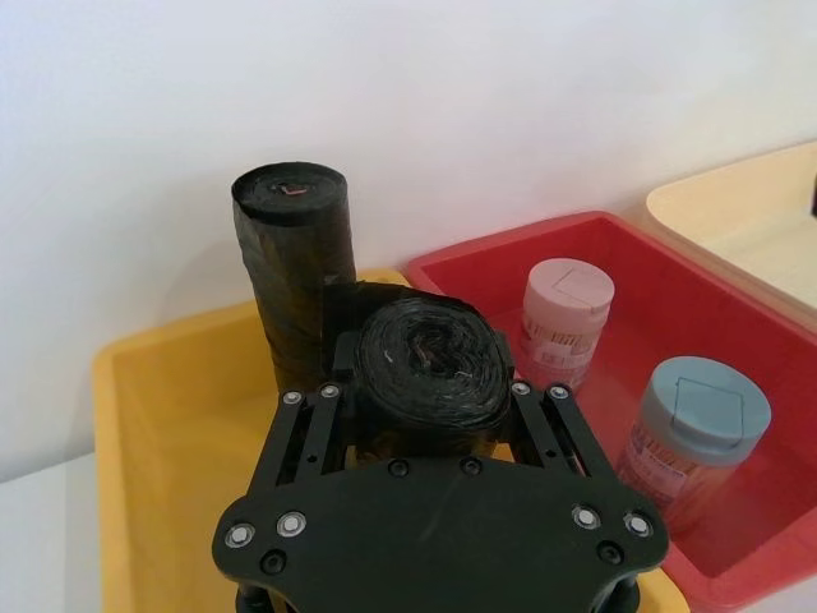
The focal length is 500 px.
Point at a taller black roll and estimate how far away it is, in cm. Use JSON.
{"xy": [290, 207], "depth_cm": 19.6}
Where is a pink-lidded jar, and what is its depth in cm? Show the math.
Position in the image: (568, 293)
Edge pixels: (523, 315), (600, 332)
Apparent size = √((600 - 523)² + (332 - 315)²) = 79 px
True size ≈ 4.7 cm
Depth = focal length · true size / apparent size = 500 · 4.7 / 79 = 29.7 cm
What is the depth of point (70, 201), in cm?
21.4
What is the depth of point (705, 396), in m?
0.230
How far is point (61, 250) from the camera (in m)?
0.224
